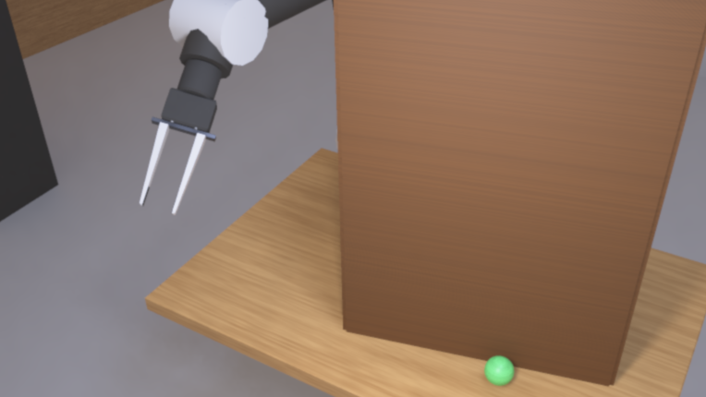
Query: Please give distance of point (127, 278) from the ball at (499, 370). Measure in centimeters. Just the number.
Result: 186.1
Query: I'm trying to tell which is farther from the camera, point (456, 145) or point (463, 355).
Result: point (463, 355)
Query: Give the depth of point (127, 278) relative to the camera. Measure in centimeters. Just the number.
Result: 267.1
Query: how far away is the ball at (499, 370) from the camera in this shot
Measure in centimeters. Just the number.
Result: 110.3
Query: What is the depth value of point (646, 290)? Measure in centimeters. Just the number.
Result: 129.3
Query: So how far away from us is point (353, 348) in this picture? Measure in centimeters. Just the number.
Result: 119.2
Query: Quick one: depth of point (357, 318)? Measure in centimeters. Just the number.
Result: 119.7
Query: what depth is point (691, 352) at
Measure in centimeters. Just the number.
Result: 117.9
